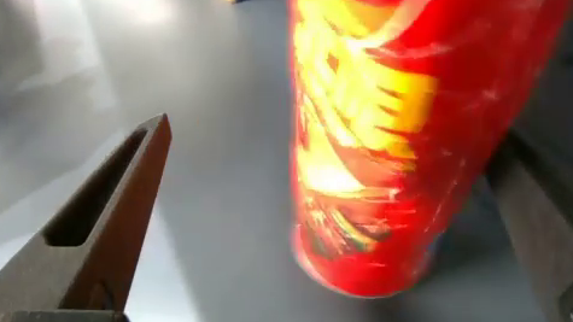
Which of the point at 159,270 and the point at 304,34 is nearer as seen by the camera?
the point at 304,34

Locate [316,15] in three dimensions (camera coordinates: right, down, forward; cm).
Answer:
(0.6, -2.9, 7.7)

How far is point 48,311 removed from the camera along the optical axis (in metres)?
0.064

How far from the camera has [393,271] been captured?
14.5 cm

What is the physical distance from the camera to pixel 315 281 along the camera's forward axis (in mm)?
200

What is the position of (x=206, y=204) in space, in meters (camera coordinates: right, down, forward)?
(-0.047, 0.025, 0.235)

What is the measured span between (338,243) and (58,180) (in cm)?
20.2

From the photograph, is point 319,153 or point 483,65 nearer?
point 483,65

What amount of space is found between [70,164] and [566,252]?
26.7cm

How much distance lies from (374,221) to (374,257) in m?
0.025

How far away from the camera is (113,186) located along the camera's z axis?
3.72 inches

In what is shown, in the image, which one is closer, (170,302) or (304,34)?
(304,34)

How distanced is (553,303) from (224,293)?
15.3cm

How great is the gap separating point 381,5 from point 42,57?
34.9 centimetres

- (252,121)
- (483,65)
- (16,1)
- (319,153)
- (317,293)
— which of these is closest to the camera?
(483,65)

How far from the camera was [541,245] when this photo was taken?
8.8cm

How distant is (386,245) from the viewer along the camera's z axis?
0.125m

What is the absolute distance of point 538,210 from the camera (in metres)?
0.088

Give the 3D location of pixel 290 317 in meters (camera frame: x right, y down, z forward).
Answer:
(0.002, 0.075, 0.193)

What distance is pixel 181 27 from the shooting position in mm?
337

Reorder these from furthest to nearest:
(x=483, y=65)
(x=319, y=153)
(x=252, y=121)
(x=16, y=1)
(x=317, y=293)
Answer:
(x=16, y=1) → (x=252, y=121) → (x=317, y=293) → (x=319, y=153) → (x=483, y=65)

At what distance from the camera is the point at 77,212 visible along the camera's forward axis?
3.36 inches

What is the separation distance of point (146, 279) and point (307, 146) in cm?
14.3
